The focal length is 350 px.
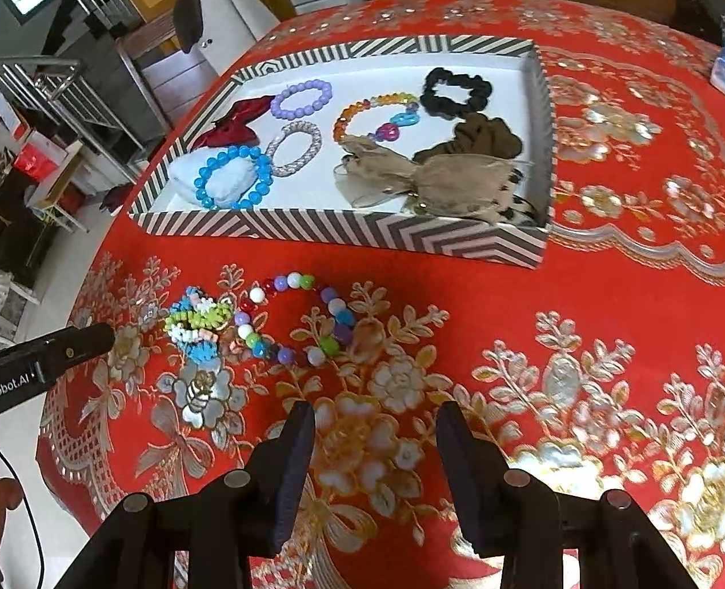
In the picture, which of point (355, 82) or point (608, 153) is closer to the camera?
point (608, 153)

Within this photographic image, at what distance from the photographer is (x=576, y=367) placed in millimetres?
145

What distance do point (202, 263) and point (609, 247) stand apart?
0.275 metres

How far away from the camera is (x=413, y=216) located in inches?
6.41

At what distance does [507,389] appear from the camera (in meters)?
0.152

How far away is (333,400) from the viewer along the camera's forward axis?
0.173m

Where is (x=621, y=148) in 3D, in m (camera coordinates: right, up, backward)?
(0.191, 0.114, -0.194)

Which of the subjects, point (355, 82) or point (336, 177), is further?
point (355, 82)

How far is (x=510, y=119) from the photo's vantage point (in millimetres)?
227

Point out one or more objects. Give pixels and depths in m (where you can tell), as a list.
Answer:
- multicolour bead bracelet [298, 320]
- green-blue chip bracelet [198, 325]
- black scrunchie [456, 95]: 0.255 m
- striped-walled tray [344, 228]: 0.193 m

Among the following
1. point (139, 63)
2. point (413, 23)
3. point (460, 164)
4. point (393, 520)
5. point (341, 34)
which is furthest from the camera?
point (139, 63)

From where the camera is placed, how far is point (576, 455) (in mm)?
127

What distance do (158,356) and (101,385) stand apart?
7.9 cm

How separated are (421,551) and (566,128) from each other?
28.9 cm

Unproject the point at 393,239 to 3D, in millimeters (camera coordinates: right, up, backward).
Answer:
(17, 30, -188)

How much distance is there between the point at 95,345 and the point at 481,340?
0.695 feet

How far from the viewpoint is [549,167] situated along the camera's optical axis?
0.161m

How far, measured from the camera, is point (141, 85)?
2.527ft
